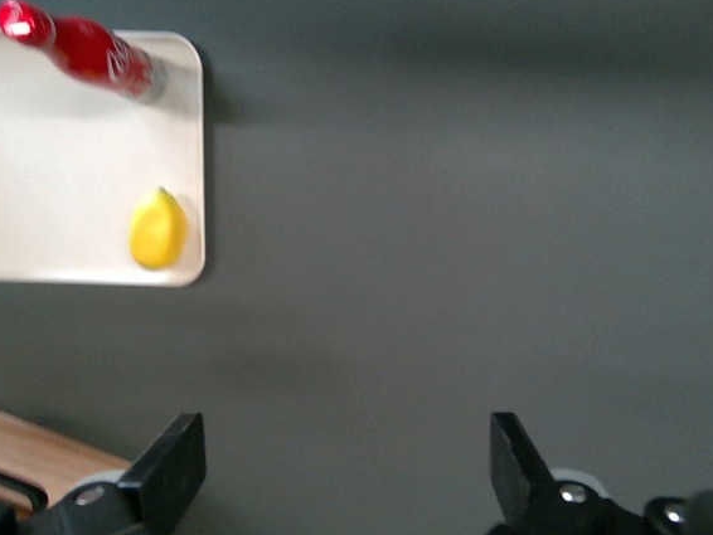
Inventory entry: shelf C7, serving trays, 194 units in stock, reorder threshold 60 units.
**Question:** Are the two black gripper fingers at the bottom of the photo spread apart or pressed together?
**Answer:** They are spread apart.

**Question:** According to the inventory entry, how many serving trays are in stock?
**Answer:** There are 194 units of serving trays in stock.

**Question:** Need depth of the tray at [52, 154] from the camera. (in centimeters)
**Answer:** 53.1

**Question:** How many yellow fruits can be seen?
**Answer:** Just one

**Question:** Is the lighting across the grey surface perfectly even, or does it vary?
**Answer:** It varies, with a darker shadowy band near the top of the photo.

